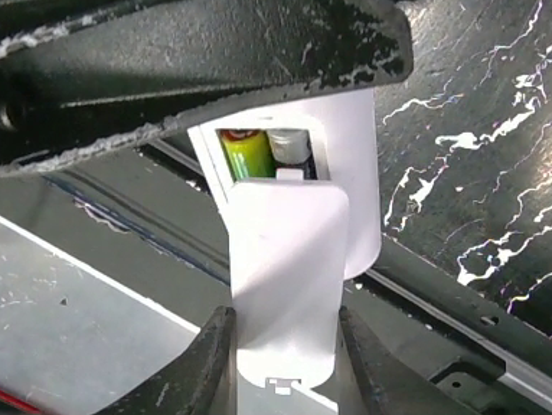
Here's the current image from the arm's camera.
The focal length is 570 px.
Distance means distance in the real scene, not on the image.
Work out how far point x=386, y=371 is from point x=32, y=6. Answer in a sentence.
Point x=386, y=371 and point x=32, y=6 are 84 millimeters apart.
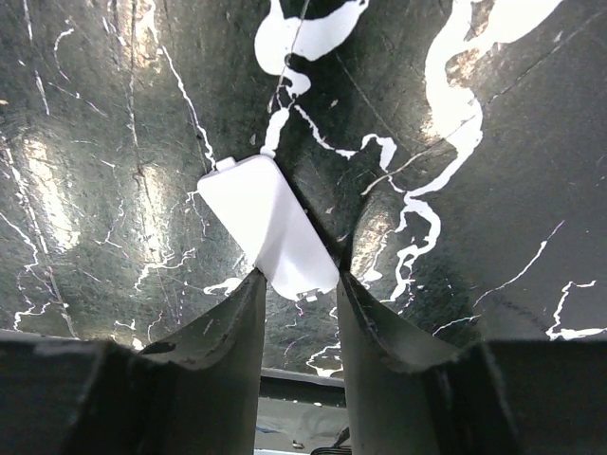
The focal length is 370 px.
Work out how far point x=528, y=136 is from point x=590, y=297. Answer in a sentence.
Point x=528, y=136 and point x=590, y=297 are 96 millimeters apart.
